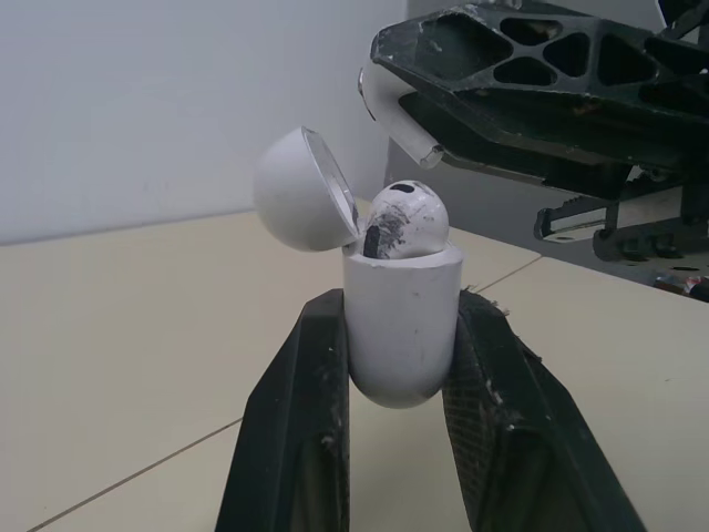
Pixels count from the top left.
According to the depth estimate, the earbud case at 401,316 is 3 inches from the camera.
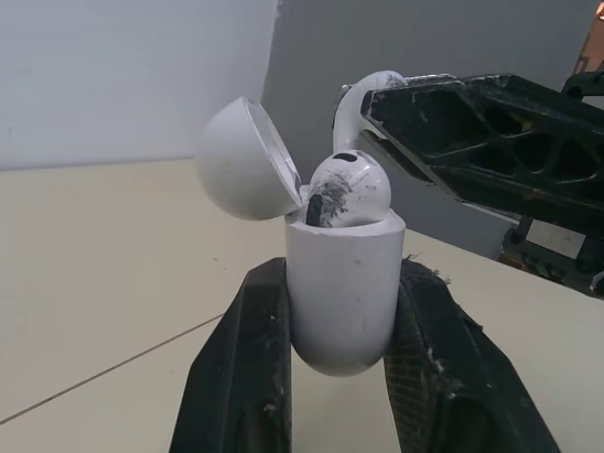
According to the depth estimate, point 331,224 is 3 inches from the camera.
